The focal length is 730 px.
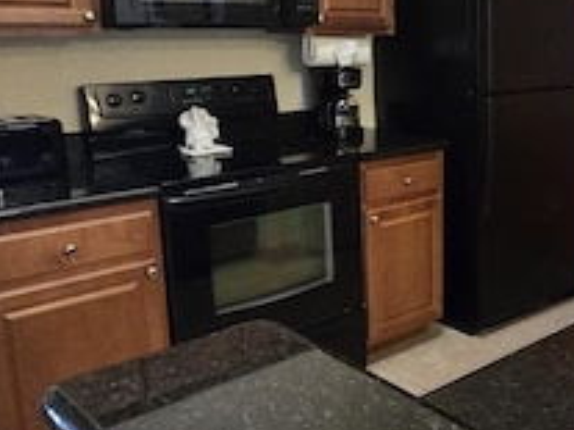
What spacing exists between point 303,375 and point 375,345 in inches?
85.7

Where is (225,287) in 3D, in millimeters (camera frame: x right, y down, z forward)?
(-161, 219, 2407)

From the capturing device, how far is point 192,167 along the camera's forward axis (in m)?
2.41

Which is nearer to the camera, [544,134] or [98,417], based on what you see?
[98,417]

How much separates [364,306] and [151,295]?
810 mm

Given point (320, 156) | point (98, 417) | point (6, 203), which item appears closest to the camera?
point (98, 417)

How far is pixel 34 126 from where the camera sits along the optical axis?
2.27 meters

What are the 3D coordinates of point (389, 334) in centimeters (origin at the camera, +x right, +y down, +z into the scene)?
(41, 46, 285)

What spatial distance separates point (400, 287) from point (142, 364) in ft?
6.84

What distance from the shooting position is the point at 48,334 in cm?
216

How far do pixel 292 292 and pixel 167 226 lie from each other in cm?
52

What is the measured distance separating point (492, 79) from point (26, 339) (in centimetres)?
174

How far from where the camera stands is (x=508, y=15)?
2.67m

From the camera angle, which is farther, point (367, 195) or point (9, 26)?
point (367, 195)

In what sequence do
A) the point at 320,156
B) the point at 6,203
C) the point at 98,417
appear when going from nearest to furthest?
the point at 98,417
the point at 6,203
the point at 320,156

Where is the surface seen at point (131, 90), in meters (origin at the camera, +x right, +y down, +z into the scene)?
(-0.50, -0.44, 2.71)

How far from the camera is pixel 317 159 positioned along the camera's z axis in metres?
2.49

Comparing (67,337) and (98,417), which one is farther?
(67,337)

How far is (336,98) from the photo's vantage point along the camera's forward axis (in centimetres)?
302

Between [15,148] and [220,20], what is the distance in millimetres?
713

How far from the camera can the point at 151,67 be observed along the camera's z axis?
278cm

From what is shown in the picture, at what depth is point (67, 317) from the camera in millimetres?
2166

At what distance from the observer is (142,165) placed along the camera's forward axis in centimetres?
251
